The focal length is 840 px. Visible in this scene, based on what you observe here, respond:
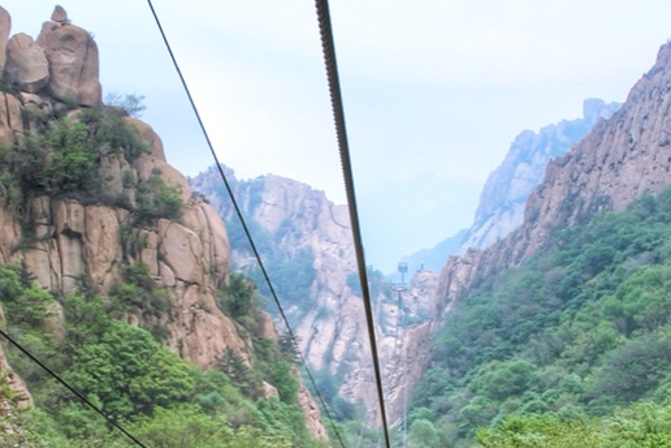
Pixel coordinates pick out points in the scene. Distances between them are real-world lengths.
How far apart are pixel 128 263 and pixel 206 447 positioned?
18.1 metres

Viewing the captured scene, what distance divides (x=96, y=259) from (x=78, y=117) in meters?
9.73

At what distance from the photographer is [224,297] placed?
49768 mm

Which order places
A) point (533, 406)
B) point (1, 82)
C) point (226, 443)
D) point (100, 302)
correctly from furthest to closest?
1. point (533, 406)
2. point (1, 82)
3. point (100, 302)
4. point (226, 443)

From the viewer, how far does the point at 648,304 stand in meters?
64.5

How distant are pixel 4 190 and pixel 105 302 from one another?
736cm

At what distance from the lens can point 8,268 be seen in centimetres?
3740

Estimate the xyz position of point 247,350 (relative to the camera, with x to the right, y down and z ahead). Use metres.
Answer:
(-5.13, 7.38, 48.28)

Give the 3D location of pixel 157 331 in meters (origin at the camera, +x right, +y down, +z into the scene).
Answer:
(-9.08, 5.47, 42.16)

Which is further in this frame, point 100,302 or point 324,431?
point 324,431

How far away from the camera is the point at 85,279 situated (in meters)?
41.6

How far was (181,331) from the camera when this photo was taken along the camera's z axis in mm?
43971

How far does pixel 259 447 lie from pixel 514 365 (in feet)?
139

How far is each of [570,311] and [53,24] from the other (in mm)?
50519

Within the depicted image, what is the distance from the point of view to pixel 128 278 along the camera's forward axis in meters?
43.2

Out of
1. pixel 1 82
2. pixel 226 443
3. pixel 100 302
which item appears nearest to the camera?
pixel 226 443

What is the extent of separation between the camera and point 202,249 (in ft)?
158

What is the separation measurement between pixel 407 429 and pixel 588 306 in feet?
63.5

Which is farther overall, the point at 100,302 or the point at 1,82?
the point at 1,82

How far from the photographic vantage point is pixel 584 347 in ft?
214

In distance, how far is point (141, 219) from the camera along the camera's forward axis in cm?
4583

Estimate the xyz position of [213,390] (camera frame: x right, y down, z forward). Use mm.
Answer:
(-5786, 7866, 39112)
